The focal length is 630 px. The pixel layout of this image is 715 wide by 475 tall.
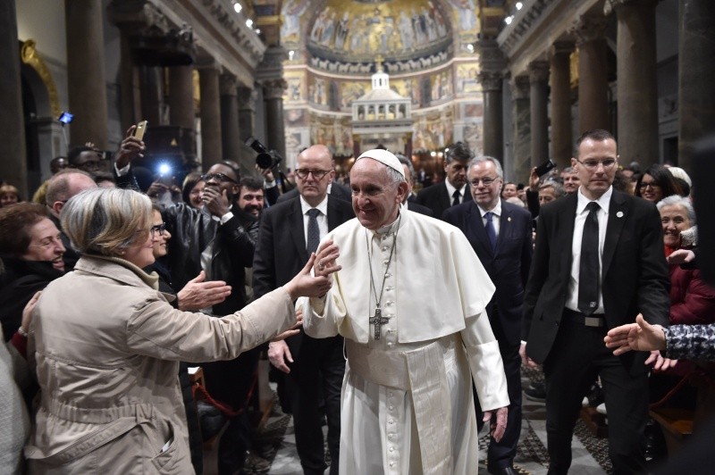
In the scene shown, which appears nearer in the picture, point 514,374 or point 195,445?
point 195,445

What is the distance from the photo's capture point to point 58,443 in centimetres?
229

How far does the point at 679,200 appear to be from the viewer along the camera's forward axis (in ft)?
14.4

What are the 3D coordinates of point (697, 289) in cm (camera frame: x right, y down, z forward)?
(199, 31, 368)

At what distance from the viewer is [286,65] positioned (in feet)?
124

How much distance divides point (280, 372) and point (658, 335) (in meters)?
3.06

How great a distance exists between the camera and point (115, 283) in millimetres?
2314

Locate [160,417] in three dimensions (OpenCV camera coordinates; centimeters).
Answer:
(-75, 69, 239)

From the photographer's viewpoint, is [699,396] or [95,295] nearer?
[95,295]

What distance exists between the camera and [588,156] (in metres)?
3.64

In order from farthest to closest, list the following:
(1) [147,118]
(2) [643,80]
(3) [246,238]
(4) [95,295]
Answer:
(1) [147,118] → (2) [643,80] → (3) [246,238] → (4) [95,295]

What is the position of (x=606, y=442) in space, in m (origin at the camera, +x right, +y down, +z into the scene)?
(1.99, 1.64, 5.02)

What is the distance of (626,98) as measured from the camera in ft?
35.5

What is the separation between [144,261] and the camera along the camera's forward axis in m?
2.49

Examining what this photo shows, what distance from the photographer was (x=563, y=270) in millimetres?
3646

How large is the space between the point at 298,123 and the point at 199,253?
1344 inches

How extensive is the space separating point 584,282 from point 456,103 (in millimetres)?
34115

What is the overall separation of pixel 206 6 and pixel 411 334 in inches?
646

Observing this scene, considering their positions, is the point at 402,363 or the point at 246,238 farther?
the point at 246,238

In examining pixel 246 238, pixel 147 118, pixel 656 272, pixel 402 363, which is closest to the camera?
pixel 402 363

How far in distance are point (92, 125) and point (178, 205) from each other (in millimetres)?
6024

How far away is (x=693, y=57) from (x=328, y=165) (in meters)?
5.85

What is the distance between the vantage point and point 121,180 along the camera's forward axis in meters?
5.20
